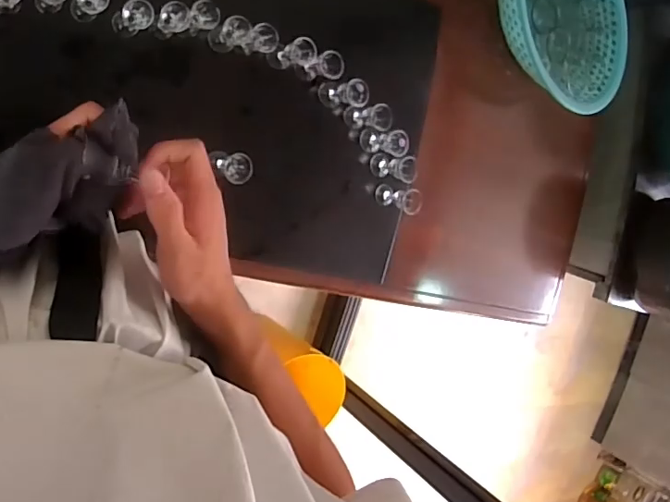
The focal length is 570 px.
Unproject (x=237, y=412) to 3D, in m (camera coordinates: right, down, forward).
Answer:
(-0.057, 0.102, 0.348)

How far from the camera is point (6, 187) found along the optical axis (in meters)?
0.307

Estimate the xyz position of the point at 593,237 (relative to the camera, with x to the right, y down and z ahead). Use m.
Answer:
(0.490, -0.015, 0.986)

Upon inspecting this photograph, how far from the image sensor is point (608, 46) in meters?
0.829

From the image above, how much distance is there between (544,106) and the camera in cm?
93.8

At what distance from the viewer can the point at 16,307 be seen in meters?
0.324

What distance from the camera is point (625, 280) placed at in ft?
3.259

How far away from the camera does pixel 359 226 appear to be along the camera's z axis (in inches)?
28.32

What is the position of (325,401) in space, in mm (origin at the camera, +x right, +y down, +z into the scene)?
(-9, 340, 1284)

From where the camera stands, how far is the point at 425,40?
2.425ft

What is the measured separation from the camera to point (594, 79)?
2.708 ft

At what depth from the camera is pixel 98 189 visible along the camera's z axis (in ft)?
1.140
